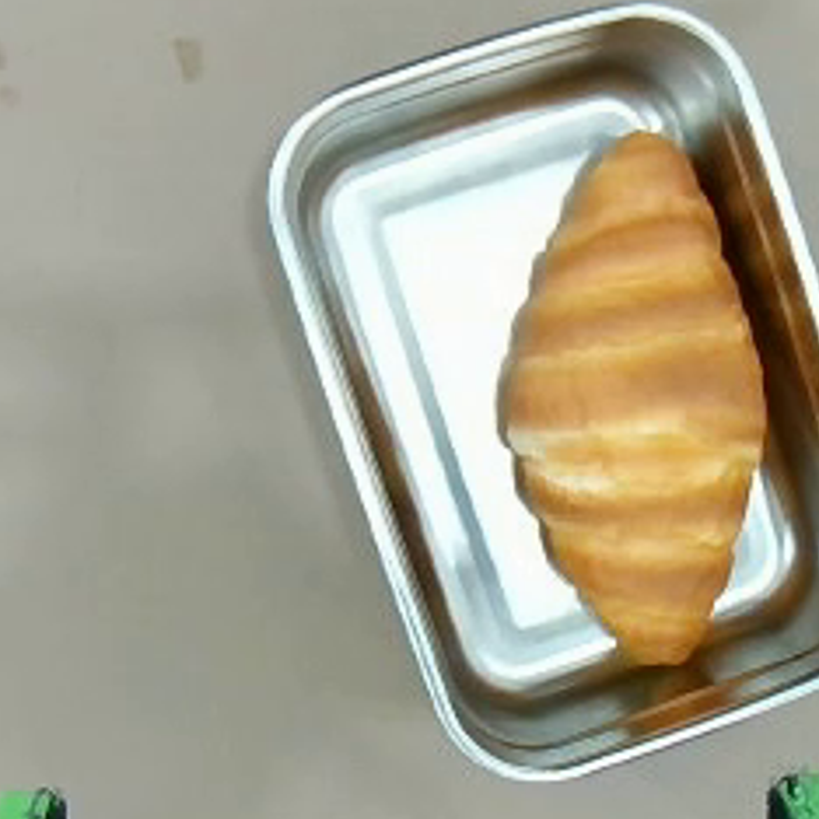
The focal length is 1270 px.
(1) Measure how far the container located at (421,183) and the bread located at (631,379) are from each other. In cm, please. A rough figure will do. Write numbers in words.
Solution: nine centimetres
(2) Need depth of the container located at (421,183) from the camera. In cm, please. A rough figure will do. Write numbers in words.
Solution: thirty-six centimetres
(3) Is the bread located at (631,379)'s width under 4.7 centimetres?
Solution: no
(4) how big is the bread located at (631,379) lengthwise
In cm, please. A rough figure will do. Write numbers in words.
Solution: thirteen centimetres
